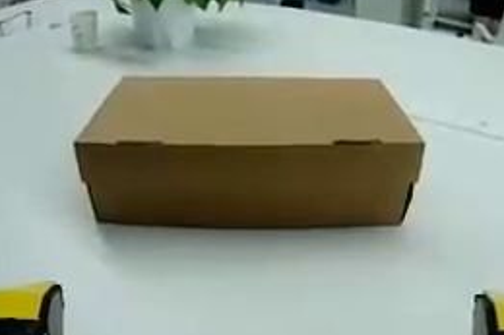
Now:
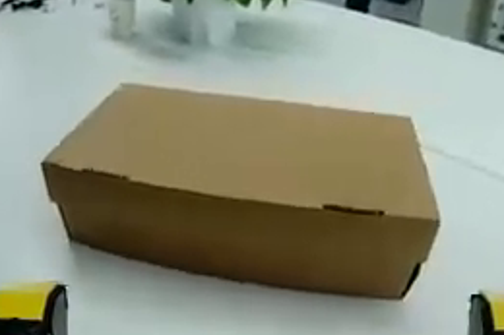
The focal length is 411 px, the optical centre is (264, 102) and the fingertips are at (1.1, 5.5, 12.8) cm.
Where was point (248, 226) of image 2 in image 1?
[268, 171]
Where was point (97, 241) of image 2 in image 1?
[121, 216]
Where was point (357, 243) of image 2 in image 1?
[359, 173]
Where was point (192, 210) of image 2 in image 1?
[217, 165]
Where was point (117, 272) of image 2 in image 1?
[144, 238]
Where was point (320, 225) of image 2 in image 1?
[329, 162]
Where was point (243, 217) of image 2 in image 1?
[261, 165]
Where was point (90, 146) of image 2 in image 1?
[115, 124]
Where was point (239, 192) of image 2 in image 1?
[258, 142]
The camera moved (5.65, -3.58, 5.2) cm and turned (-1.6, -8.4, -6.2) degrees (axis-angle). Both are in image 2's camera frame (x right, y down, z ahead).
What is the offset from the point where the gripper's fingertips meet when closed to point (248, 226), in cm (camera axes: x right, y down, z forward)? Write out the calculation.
In image 1: (268, 171)
Lens distortion: small
With the camera's turn undone = (268, 171) rotated by (1.6, 8.4, 6.2) degrees = (322, 163)
Disparity in x = 322 - 248 = 74 px
Pixels from centre = 322 - 264 = 58 px
Depth = (focal length · move right - pixels from centre · move ahead) / disparity = (411 · 5.65 - 58 · 5.2) / 74 = (2322.15 - 301.6) / 74 = 2020.55 / 74 = 27.3 cm
Right of the camera ≈ -1.1 cm
Down from the camera ≈ 8.5 cm
From the fingertips = (right, down, depth) - fingertips = (-1.1, 8.5, 27.3) - (1.1, 5.5, 12.8) = (-2.2, 3.0, 14.5) cm
Would the fingertips close on that exact spot? no
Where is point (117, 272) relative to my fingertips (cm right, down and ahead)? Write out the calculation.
In image 1: (144, 238)
Lens distortion: too large to triangulate
Depth by eye ≈ 30.0 cm
Right of the camera ≈ -12.0 cm
Down from the camera ≈ 13.9 cm
From the fingertips = (right, down, depth) - fingertips = (-12.0, 13.9, 30.0) - (1.1, 5.5, 12.8) = (-13.1, 8.4, 17.2) cm
Would the fingertips close on that exact spot? no
